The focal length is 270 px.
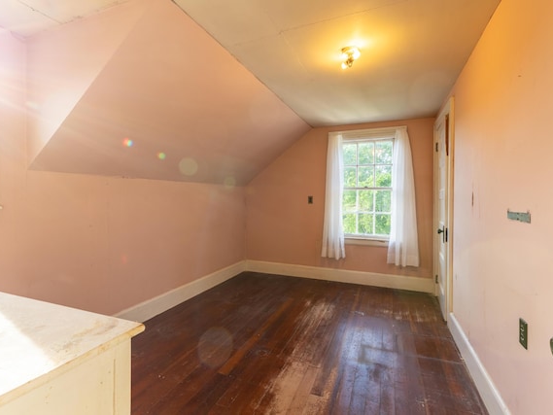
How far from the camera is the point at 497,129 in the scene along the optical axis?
57.9 inches

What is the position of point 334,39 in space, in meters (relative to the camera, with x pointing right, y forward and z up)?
(0.40, 1.81, 1.13)

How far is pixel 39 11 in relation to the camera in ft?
5.10

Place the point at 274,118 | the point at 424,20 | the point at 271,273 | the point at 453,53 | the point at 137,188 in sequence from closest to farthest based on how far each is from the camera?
the point at 424,20 < the point at 453,53 < the point at 137,188 < the point at 274,118 < the point at 271,273

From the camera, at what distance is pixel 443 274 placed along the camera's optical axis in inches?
111

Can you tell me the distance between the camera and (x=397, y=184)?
353 cm

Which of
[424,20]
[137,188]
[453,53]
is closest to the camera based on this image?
[424,20]

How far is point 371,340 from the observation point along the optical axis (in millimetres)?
2358

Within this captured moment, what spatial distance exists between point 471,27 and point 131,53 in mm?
2119

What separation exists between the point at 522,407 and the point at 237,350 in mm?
1760

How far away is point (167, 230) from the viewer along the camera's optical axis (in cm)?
305

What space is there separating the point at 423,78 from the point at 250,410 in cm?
287

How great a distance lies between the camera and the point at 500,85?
1442 millimetres

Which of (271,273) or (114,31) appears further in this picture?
(271,273)

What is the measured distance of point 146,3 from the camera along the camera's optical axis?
4.78 feet

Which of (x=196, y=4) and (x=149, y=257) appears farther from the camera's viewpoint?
(x=149, y=257)

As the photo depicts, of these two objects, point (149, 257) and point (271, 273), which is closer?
point (149, 257)

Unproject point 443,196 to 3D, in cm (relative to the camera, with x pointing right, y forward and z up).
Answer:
(176, 279, 11)

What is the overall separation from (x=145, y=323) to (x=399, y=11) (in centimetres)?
324

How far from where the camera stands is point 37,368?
1.95 ft

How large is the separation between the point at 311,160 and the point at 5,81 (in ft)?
10.6

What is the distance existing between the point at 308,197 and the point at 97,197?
8.83 feet

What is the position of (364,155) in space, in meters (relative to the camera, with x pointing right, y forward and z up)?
(1.28, 3.86, 0.74)
